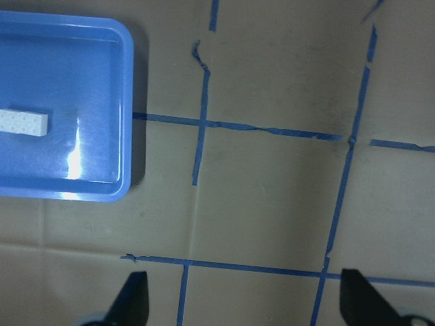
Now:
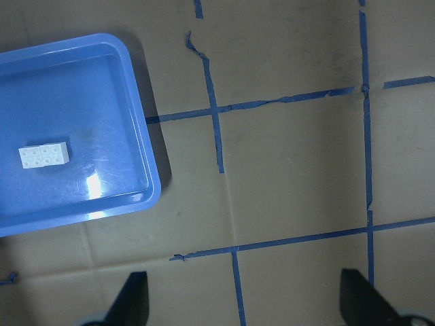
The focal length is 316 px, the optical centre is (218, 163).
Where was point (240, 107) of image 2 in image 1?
[229, 127]
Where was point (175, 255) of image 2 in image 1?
[127, 254]
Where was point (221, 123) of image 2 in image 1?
[206, 137]
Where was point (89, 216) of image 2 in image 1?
[51, 195]
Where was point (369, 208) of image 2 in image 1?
[327, 255]
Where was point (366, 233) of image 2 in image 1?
[318, 278]
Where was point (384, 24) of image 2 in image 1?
[384, 84]
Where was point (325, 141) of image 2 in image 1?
[301, 180]
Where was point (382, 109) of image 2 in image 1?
[363, 163]
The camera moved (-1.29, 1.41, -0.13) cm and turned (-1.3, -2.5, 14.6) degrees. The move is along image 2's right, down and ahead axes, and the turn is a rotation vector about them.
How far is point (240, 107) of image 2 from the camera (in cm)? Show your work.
Match in image 1: (229, 127)
Lens distortion: small
Without the rotation = (229, 127) rotated by (1.3, 2.5, -14.6) degrees = (232, 116)
Disparity in y = 116 - 107 = 9 px, too small to triangulate
Depth ≈ 49.2 cm
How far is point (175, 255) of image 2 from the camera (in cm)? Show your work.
Match in image 1: (127, 254)
Lens distortion: small
Without the rotation = (127, 254) rotated by (1.3, 2.5, -14.6) degrees = (167, 263)
Disparity in x = 167 - 175 = -8 px, too small to triangulate
Depth ≈ 54.9 cm
